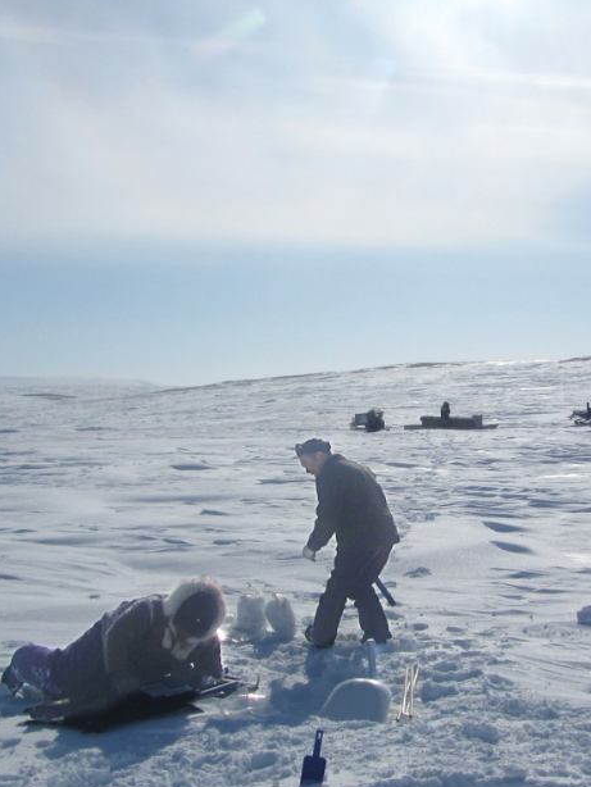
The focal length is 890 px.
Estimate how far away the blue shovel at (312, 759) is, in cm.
403.9
